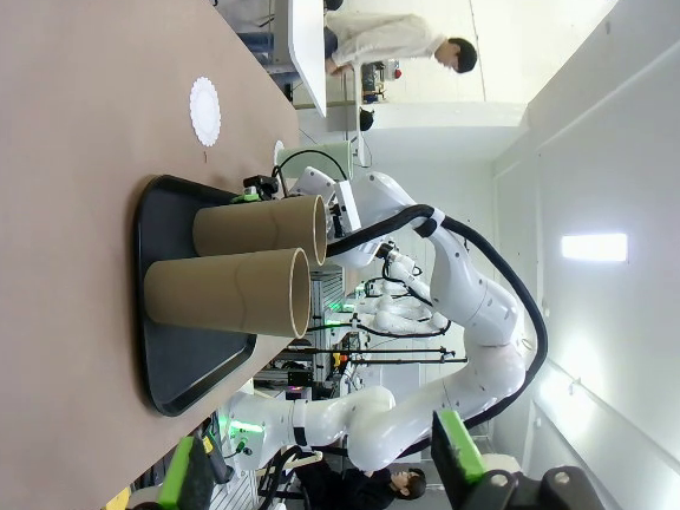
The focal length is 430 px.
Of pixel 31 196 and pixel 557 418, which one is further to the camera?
pixel 557 418

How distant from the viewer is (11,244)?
0.227 meters

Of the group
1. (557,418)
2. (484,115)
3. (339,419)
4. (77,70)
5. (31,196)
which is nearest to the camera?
(31,196)

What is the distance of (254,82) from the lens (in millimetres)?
750

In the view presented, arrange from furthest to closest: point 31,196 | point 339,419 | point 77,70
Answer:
1. point 339,419
2. point 77,70
3. point 31,196

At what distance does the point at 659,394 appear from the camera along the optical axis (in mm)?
1867

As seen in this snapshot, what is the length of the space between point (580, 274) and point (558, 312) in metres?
0.473

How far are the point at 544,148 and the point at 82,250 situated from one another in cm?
407.9

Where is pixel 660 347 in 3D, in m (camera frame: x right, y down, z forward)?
(1.846, 0.510, 1.935)

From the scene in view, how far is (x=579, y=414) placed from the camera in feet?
8.966

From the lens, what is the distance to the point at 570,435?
9.188 feet

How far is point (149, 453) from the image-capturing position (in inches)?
15.28

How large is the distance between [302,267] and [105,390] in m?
0.226

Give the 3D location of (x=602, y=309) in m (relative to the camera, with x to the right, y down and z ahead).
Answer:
(1.860, 0.371, 2.624)

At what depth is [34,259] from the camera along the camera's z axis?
9.90 inches

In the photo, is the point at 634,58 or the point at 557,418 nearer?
the point at 634,58

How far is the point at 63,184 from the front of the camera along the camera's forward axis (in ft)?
0.920

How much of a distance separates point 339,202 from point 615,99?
2792 millimetres

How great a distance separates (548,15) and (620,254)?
2.707 m

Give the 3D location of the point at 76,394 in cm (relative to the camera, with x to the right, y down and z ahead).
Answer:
(-21.4, 11.2, 28.9)

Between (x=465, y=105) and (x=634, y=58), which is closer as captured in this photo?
(x=634, y=58)

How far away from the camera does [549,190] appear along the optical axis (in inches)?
140.05

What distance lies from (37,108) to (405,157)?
4633 millimetres
